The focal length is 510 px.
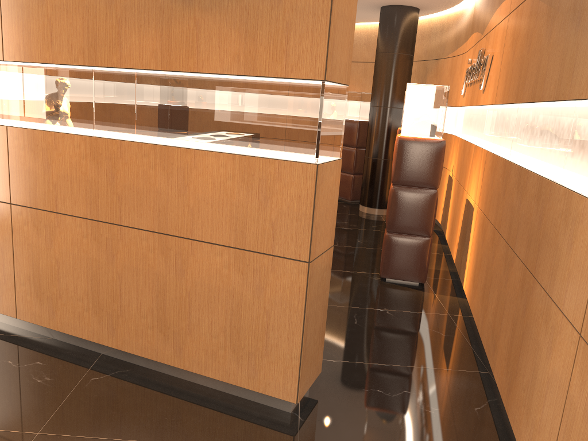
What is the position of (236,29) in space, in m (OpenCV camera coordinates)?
(-0.29, -0.96, 2.57)

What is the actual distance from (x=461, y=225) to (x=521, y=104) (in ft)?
7.34

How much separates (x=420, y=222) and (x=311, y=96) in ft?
9.53

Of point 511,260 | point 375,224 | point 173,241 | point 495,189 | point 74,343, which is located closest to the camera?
point 173,241

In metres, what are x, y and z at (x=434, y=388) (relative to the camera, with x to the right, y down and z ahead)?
(0.91, 1.09, 3.31)

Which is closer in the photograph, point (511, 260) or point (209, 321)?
point (209, 321)

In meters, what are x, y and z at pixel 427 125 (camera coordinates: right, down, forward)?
(1.29, -0.92, 4.91)

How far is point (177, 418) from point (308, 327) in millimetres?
878

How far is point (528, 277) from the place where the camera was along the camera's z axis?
2.81m

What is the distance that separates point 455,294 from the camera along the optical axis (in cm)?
508

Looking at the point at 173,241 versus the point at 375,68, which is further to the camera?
the point at 375,68

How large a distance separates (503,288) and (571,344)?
4.23 ft

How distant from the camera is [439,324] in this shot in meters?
4.32

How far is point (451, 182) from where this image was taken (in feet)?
23.0

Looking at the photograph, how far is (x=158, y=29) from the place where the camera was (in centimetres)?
274

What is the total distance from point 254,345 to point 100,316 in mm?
1110

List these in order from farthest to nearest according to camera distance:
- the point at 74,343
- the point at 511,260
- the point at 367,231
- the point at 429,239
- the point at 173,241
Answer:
1. the point at 367,231
2. the point at 429,239
3. the point at 74,343
4. the point at 511,260
5. the point at 173,241

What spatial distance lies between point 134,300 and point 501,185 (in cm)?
272

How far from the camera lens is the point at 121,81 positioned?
9.51 feet

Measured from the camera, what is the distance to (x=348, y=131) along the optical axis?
9305 millimetres

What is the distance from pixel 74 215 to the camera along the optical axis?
3.22m

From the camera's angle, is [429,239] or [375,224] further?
[375,224]

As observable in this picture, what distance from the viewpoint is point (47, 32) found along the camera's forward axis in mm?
3031
